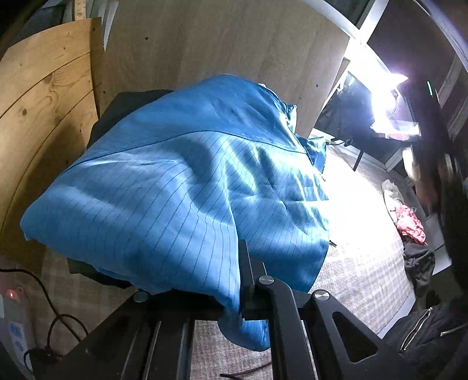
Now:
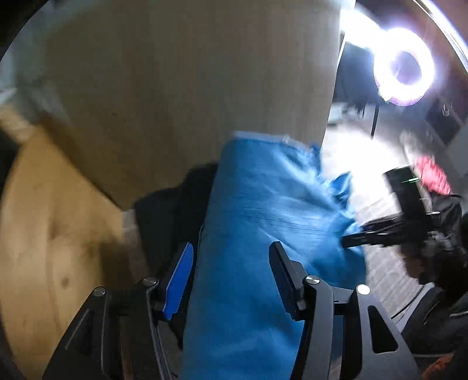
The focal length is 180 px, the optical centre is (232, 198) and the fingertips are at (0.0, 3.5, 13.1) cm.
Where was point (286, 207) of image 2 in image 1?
[245, 110]
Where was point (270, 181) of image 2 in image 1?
[236, 90]
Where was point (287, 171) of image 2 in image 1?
[257, 95]
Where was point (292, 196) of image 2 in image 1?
[253, 107]
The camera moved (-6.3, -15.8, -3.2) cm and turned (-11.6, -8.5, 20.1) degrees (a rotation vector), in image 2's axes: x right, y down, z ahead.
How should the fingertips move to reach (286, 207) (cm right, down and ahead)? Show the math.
Same point in image 1: (245, 110)
Lens distortion: small
With the camera's turn undone = (245, 110) rotated by (11.6, 8.5, -20.1) degrees = (233, 55)
Parallax in y = 55 - 207 = -152 px
Pixels from centre = 55 - 198 = -143 px
Depth = (focal length * move down - pixels from centre * move ahead) / parallax = (180 * (-15.8) - (-143) * (-3.2)) / (-152) = (-2844 - 457.6) / (-152) = -3301.6 / (-152) = 21.7 cm
Right of the camera ≈ 6.7 cm
Down from the camera ≈ 1.1 cm
Offset = (right, down, depth) - fingertips = (6.7, 1.1, 21.7) - (0.0, 3.5, 13.1) = (6.7, -2.4, 8.6) cm
Would closing now pinch that exact spot? no
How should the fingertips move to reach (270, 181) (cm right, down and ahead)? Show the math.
Same point in image 1: (236, 90)
Lens distortion: too large to triangulate
Depth by eye ≈ 23.1 cm
Right of the camera = (x - centre x) * depth / focal length = (270 - 232) * 23.1 / 180 = 4.9 cm
Down from the camera = (y - centre y) * depth / focal length = (181 - 198) * 23.1 / 180 = -2.2 cm
Offset = (right, down, depth) - fingertips = (4.9, -2.2, 23.1) - (0.0, 3.5, 13.1) = (4.9, -5.7, 10.0) cm
Would closing now pinch that exact spot? no
